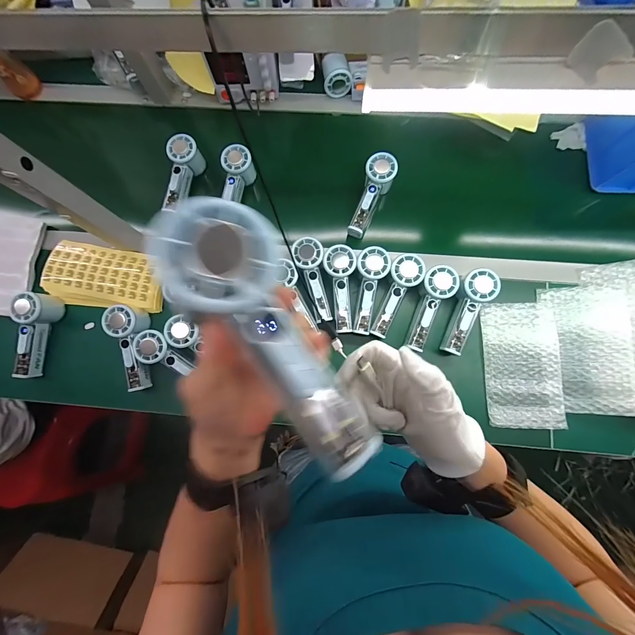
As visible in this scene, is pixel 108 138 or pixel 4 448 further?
pixel 108 138

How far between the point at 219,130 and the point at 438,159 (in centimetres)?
52.9

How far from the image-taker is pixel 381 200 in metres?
0.648

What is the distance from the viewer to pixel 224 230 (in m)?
0.143

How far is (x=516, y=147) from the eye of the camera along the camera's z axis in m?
0.630

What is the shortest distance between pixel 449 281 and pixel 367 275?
0.454 feet

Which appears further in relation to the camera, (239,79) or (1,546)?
(1,546)

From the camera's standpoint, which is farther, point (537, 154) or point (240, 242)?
point (537, 154)

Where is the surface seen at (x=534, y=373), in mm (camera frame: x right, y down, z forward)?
(380, 97, 529)

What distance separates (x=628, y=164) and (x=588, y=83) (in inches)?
18.83

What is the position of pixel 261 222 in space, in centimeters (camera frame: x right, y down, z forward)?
(-2.9, -4.8, 15.4)

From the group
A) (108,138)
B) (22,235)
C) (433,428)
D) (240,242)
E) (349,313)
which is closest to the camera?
(240,242)

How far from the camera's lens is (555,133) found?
2.033ft

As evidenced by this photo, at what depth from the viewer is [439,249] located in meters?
0.817

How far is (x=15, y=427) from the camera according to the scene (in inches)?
28.88

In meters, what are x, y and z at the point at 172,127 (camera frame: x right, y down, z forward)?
(-0.370, -0.484, 0.772)

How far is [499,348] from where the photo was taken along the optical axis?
54.0cm

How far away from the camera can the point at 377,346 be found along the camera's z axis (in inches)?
9.65

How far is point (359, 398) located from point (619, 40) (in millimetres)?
295

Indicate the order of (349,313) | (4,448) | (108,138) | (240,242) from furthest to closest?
(108,138), (4,448), (349,313), (240,242)

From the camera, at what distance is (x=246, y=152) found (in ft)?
1.891

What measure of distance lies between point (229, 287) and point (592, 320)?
640mm

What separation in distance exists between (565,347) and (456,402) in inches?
18.20
